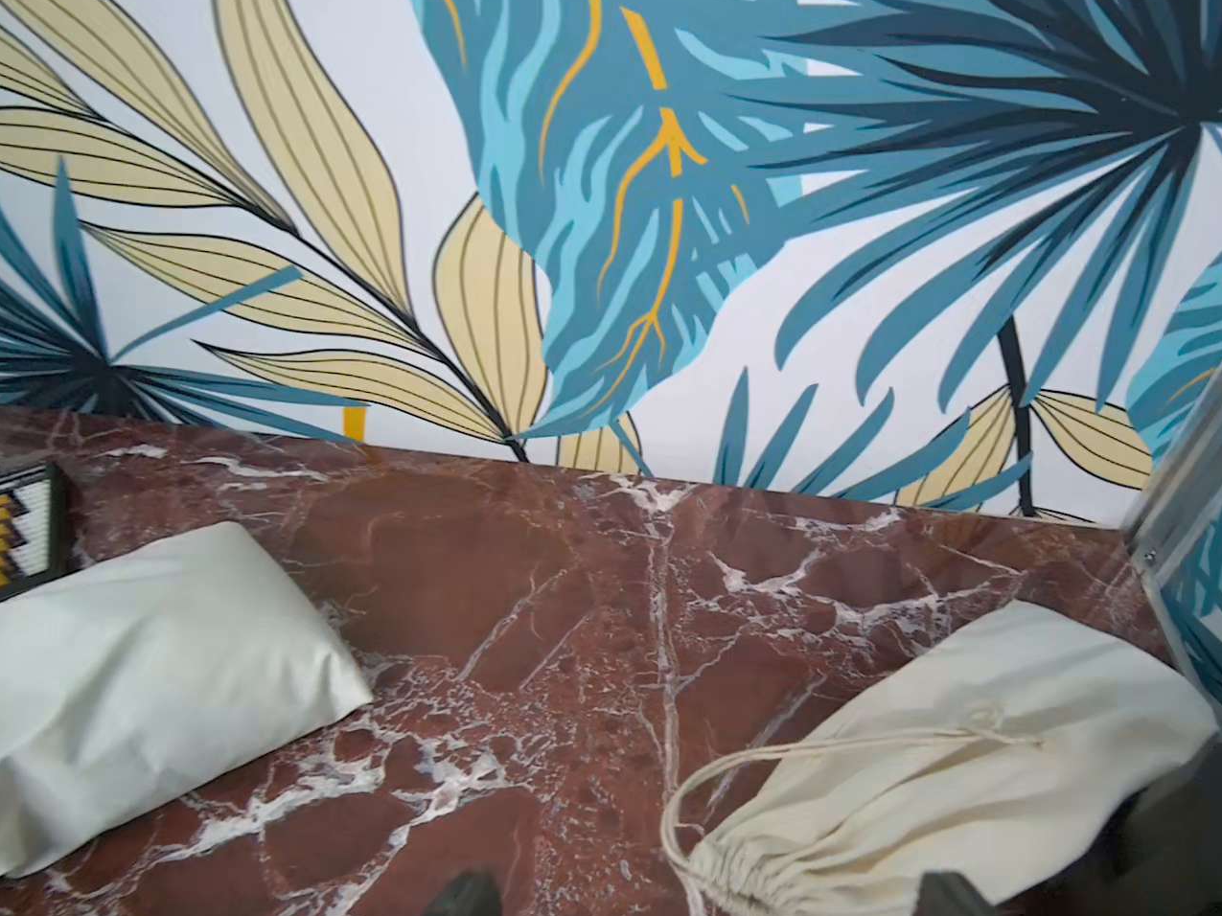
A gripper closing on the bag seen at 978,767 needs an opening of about 10.6 cm.
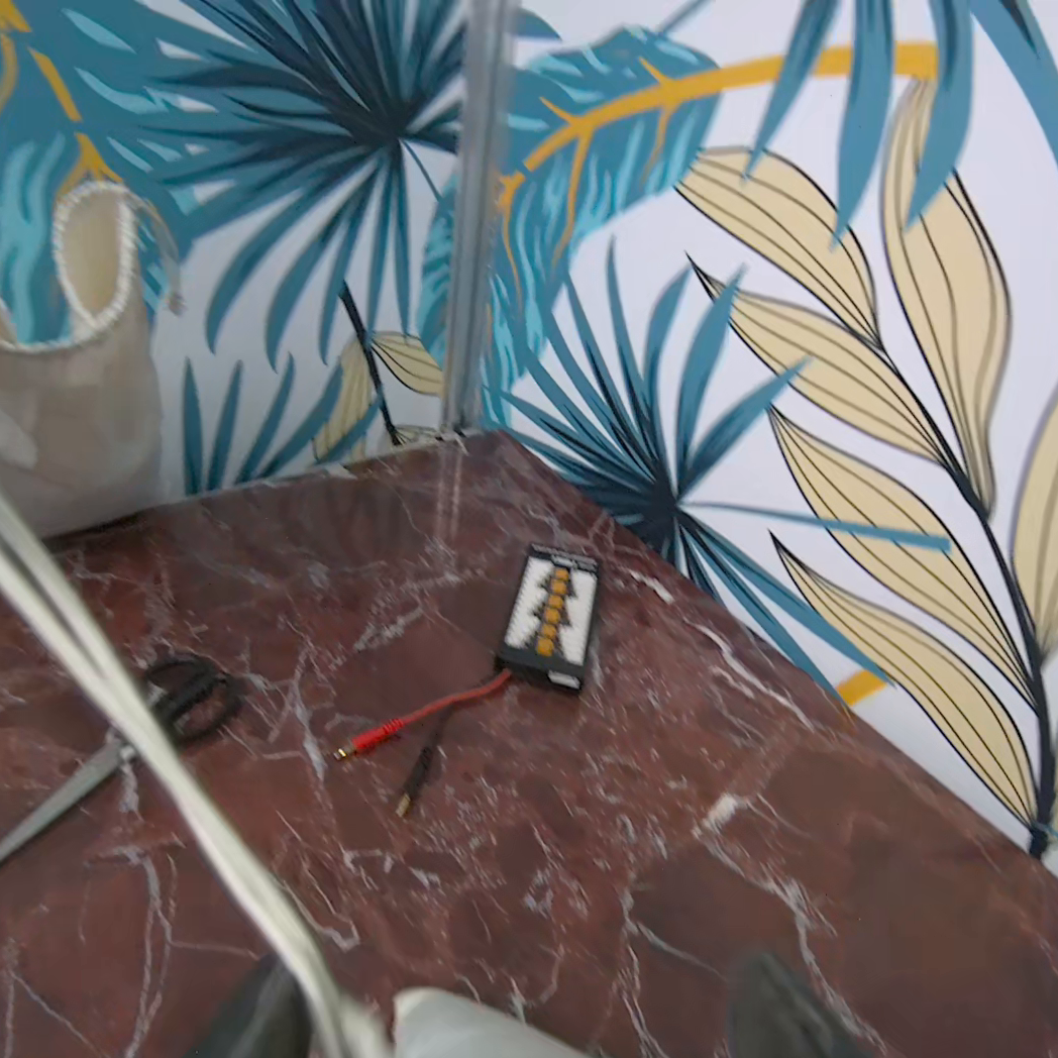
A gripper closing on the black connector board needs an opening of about 6.6 cm.
